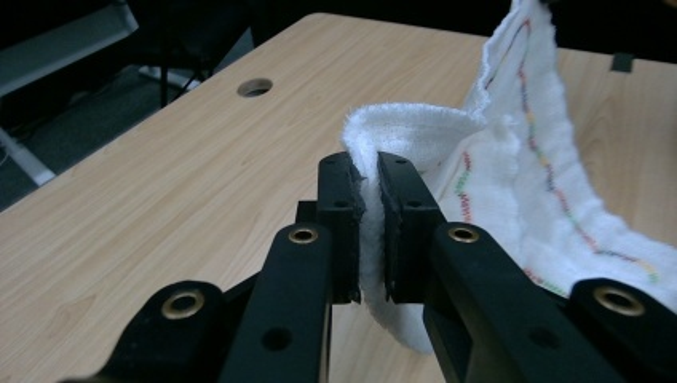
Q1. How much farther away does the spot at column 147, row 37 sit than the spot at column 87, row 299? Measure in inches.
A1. 37.1 inches.

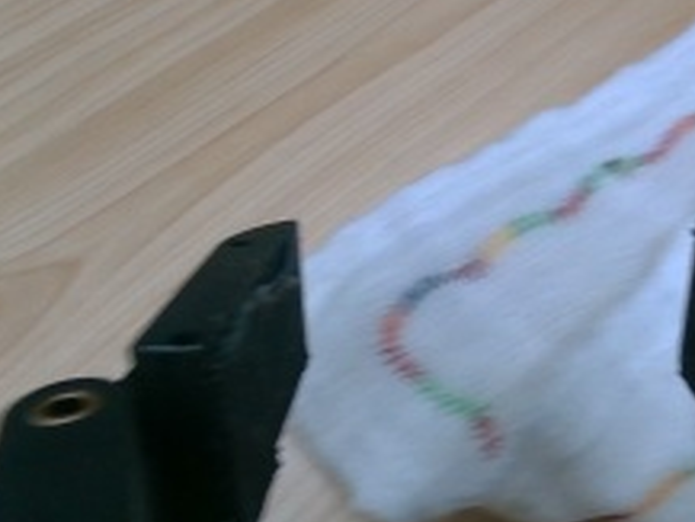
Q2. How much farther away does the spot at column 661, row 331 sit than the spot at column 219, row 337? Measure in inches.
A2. 2.9 inches.

